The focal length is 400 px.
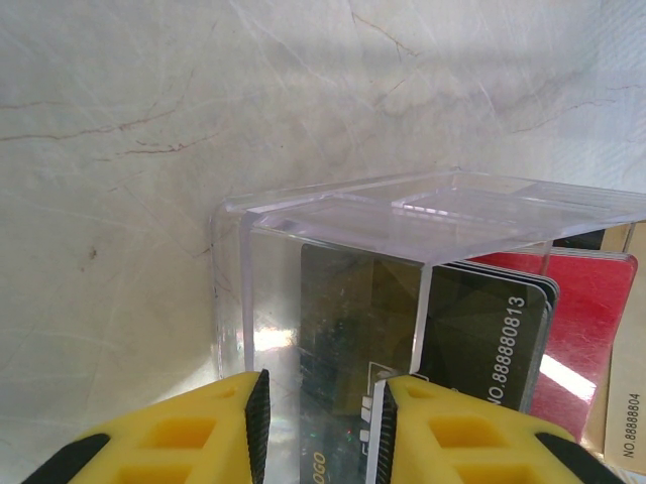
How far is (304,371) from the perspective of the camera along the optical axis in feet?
0.37

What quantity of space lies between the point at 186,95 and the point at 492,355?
82 mm

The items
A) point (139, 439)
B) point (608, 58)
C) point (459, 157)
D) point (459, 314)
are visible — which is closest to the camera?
point (139, 439)

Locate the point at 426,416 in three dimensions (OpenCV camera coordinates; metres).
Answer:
(0.019, 0.030, 0.068)

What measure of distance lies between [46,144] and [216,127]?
31mm

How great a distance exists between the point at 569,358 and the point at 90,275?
0.373 ft

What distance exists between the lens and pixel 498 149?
0.518ft

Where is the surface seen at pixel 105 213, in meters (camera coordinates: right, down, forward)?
(-0.040, -0.006, 0.075)

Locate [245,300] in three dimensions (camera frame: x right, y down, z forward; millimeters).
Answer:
(-18, 15, 100)

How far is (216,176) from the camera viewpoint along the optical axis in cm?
8.7

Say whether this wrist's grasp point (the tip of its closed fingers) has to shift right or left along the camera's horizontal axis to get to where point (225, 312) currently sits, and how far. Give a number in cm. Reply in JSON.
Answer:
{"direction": "left", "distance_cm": 2.3}

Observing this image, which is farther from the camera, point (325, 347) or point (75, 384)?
point (325, 347)

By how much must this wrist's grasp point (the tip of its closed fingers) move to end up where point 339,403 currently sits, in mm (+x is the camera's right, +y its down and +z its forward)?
(5, 9, 15)

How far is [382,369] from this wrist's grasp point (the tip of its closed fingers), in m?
0.02

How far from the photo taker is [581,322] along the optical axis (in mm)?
97

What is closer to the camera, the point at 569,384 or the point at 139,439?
the point at 139,439

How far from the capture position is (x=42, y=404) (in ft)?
0.25

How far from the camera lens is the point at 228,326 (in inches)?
3.93

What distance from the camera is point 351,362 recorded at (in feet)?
0.33

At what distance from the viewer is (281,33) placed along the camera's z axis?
0.285 feet

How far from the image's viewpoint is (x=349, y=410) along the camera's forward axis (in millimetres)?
107

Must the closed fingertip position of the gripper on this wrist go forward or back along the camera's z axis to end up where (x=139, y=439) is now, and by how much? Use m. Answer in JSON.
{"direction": "back", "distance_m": 0.031}

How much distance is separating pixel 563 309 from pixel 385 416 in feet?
0.18

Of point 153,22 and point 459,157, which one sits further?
point 459,157

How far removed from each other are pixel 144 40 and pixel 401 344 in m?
0.08

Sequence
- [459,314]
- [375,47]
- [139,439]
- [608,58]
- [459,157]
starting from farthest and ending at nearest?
[608,58]
[459,157]
[375,47]
[459,314]
[139,439]

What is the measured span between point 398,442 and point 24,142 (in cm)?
7.9
